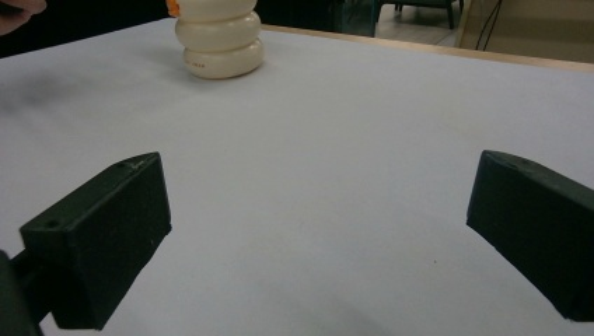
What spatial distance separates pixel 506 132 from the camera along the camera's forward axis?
24.2 centimetres

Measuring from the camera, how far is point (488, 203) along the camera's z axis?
0.277 feet

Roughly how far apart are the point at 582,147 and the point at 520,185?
8.25 inches

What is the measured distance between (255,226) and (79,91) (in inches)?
13.08

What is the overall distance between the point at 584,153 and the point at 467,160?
0.268 feet

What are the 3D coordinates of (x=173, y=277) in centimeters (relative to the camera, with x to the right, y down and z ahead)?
(-6.4, 5.7, 15.7)

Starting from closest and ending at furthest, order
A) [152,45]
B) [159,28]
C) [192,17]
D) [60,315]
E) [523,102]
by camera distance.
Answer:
[60,315] → [523,102] → [192,17] → [152,45] → [159,28]

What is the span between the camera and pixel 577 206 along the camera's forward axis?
0.205ft

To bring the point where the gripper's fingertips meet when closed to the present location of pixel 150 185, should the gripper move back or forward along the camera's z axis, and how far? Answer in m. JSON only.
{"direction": "back", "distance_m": 0.032}

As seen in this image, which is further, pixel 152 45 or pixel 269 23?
pixel 269 23

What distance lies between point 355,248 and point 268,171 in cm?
8.9

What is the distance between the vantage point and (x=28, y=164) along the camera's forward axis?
0.251 m

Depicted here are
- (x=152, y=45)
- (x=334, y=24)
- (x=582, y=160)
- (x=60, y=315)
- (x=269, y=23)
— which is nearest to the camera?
(x=60, y=315)

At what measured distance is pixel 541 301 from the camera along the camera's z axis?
0.441 feet

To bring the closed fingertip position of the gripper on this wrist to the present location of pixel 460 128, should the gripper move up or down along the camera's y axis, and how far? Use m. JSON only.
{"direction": "up", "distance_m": 0.039}

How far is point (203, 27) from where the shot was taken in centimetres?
33.4

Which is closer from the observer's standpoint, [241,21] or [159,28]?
[241,21]

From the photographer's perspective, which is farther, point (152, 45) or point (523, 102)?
point (152, 45)

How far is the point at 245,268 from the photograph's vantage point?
0.523 feet

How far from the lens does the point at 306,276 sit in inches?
6.02

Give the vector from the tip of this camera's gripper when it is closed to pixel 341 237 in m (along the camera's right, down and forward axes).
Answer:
(0.016, 0.033, 0.059)

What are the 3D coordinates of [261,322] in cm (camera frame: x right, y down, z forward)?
(-1.6, 7.0, 13.6)

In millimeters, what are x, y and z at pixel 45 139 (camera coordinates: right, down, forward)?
(-235, -27, 283)

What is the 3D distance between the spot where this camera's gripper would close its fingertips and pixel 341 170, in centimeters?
10.9

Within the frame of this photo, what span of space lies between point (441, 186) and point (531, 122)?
4.86 inches

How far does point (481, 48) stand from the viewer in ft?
4.450

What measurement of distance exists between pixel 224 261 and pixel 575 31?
1566 millimetres
